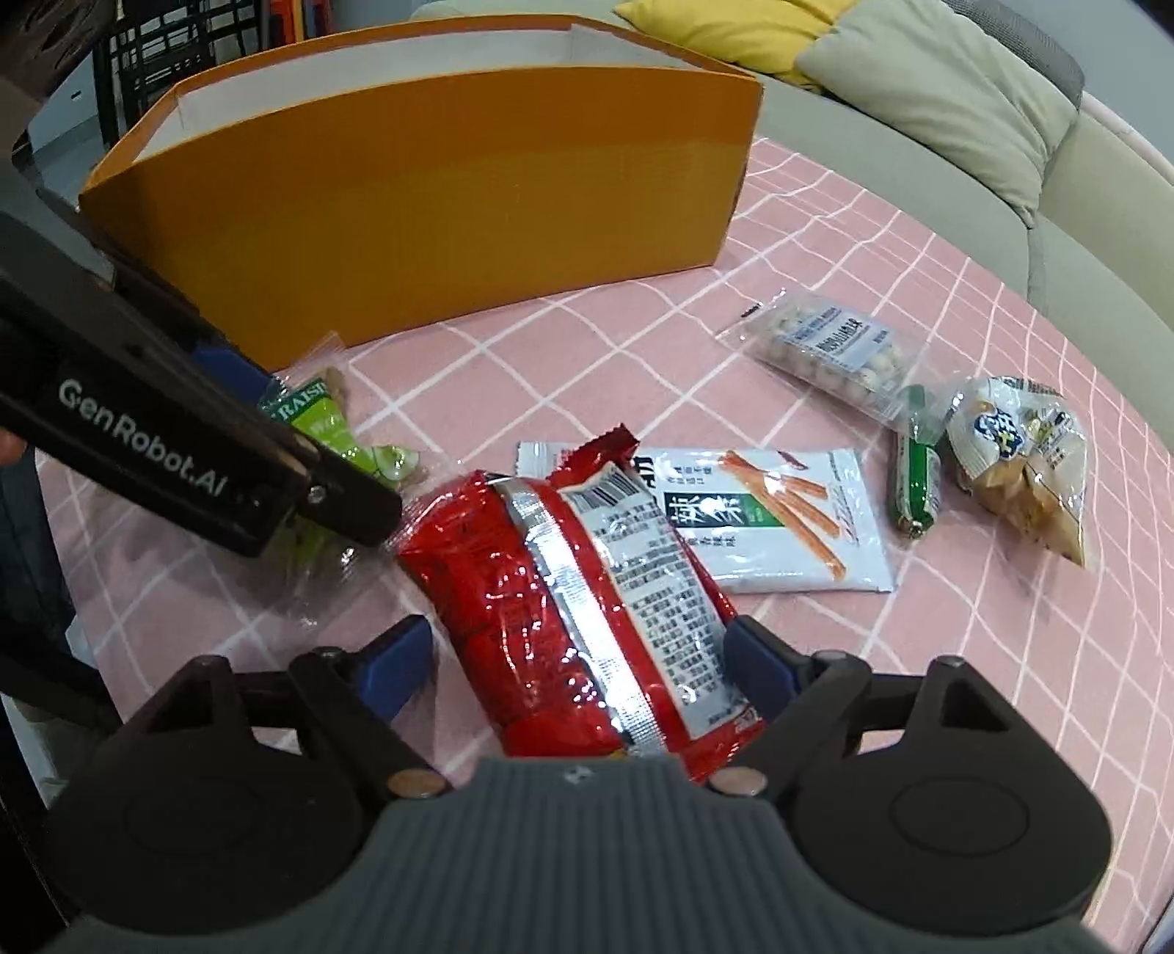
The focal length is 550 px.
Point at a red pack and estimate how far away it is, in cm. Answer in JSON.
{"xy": [585, 624], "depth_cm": 12.6}
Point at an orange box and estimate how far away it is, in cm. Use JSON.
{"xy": [368, 183], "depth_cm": 16.9}
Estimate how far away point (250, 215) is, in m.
0.153
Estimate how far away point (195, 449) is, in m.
0.074
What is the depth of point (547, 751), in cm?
11.4
